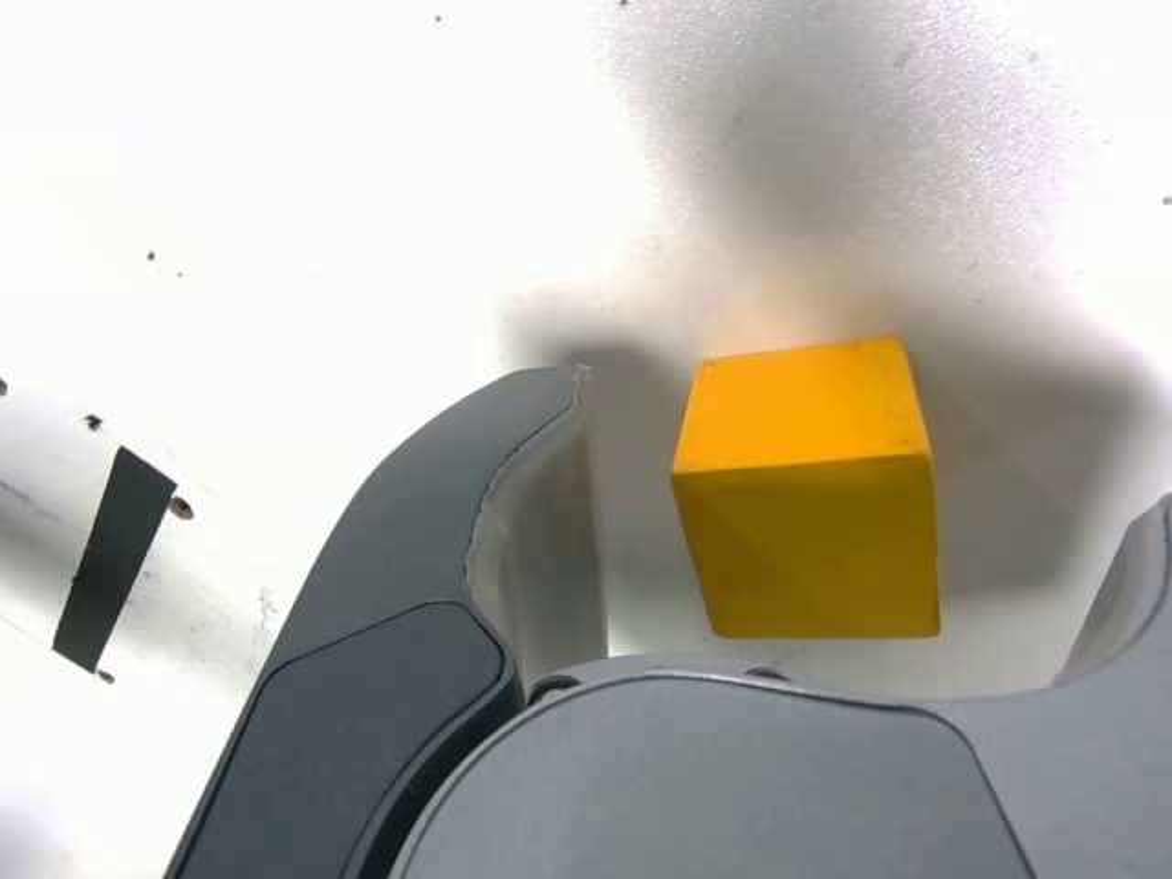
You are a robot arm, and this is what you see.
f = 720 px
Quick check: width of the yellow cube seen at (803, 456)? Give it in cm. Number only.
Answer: 4.0
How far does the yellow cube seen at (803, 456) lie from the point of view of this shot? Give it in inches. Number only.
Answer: 4.5
